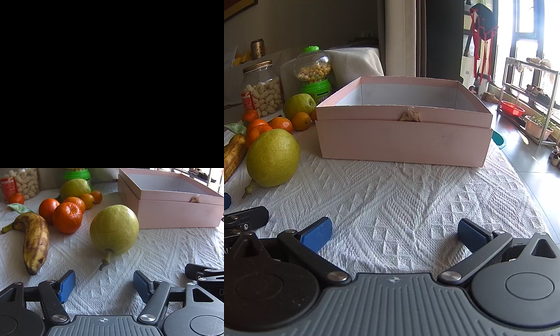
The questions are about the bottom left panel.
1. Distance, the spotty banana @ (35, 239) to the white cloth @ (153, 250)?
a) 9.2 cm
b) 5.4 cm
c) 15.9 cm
c
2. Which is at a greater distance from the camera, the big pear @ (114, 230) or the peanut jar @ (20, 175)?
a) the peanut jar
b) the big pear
a
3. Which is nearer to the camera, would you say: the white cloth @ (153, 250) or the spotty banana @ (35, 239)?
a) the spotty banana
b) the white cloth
a
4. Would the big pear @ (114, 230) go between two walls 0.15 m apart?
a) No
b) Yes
b
